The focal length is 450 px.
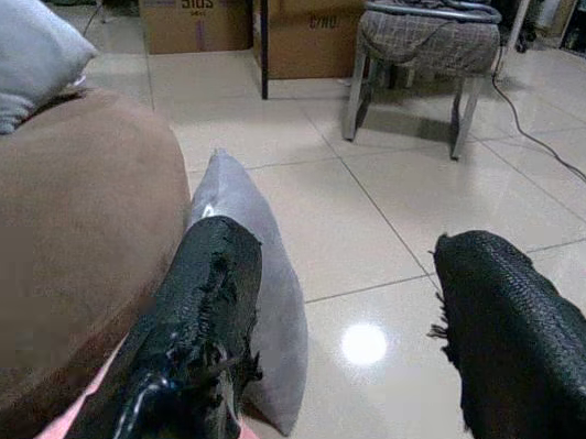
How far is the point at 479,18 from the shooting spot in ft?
3.981

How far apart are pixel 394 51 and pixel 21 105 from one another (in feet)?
3.103

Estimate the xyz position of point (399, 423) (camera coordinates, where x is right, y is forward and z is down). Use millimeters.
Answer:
(176, 747, 337)

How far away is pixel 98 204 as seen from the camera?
547mm

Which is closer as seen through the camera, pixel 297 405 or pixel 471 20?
pixel 297 405

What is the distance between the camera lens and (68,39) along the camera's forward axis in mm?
751

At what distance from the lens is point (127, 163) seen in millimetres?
629

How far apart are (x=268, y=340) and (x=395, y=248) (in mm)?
555

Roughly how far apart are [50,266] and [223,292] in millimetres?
467

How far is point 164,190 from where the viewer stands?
2.050 feet

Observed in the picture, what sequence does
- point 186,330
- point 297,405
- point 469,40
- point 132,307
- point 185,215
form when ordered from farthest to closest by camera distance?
point 469,40 → point 297,405 → point 185,215 → point 132,307 → point 186,330

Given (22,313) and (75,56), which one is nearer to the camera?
(22,313)

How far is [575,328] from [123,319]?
494 mm

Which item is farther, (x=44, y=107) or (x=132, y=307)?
(x=44, y=107)

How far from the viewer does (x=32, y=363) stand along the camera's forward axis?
420 millimetres

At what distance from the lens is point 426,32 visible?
1213mm

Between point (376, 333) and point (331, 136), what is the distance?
805 millimetres

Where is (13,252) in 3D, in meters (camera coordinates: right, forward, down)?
(-0.283, 0.472, 0.033)

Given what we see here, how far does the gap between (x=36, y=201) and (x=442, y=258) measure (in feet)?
1.776

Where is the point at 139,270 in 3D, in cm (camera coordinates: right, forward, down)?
(-17.4, 52.1, 5.7)

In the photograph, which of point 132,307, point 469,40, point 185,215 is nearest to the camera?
point 132,307

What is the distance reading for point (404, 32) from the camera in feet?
4.025

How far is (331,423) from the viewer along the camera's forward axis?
0.745 meters
